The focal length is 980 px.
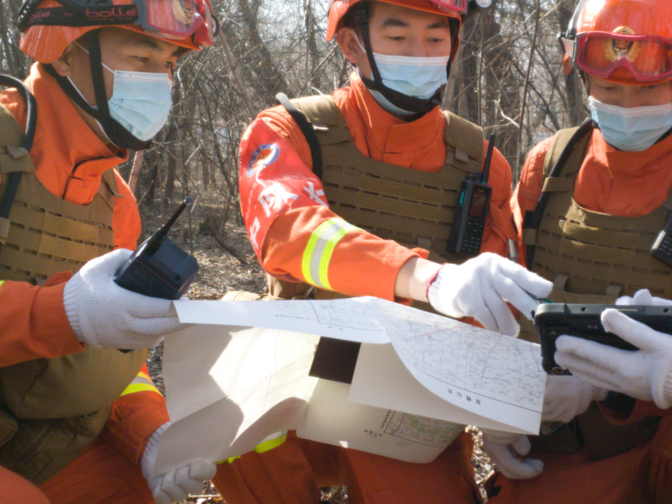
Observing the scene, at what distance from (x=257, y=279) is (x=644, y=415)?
5.85m

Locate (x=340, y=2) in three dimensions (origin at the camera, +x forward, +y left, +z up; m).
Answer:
(3.79, -0.02, 0.98)

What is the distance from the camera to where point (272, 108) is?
4031 millimetres

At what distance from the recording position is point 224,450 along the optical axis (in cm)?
297

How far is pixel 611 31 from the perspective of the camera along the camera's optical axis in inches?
133

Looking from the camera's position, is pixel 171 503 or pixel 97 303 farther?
pixel 171 503

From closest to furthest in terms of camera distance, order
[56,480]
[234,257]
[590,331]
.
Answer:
[590,331] < [56,480] < [234,257]

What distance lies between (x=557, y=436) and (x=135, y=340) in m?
1.66

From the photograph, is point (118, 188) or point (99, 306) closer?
point (99, 306)

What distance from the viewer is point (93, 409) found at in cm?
320

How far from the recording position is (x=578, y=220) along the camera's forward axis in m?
3.60

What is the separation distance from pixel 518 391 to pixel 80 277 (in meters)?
1.20

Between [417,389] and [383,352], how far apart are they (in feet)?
0.46

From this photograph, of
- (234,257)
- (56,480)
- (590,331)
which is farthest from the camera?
(234,257)

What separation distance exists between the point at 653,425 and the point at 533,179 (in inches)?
41.2

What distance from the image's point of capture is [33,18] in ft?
10.4

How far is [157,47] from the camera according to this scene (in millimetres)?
3229

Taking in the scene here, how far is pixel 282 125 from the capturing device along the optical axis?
3.79 meters

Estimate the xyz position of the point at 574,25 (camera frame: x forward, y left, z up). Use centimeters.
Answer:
(350, -88, 84)

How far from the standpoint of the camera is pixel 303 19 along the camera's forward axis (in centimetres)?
1005

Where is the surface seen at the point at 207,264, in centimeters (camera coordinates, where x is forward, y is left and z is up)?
(965, 120, -10)

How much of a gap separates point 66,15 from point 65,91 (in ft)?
0.78

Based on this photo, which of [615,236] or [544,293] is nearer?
[544,293]
